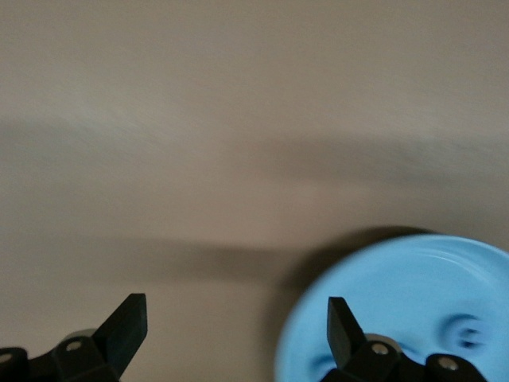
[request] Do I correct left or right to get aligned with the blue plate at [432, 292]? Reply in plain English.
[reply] Right, that's it.
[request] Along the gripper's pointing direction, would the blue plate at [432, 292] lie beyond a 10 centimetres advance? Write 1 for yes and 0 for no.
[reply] 0
